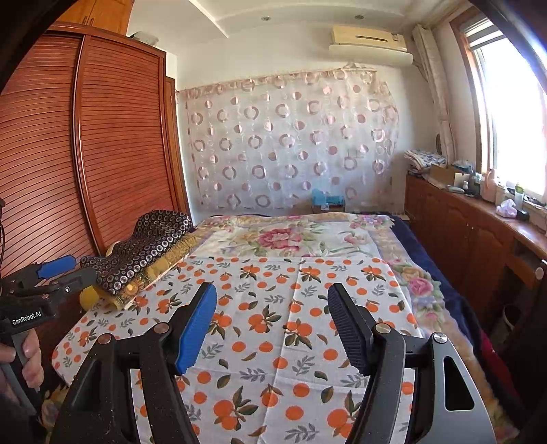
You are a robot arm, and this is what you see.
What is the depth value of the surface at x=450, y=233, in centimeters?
About 114.4 cm.
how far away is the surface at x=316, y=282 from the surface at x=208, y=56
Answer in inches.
roughly 101.7 in
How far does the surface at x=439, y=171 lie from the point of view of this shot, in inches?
It's about 51.4 in away.
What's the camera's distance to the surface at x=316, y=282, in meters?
About 0.400 m.
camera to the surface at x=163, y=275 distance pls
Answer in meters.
0.447 m, roughly.
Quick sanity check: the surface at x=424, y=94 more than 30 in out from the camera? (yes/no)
Yes.
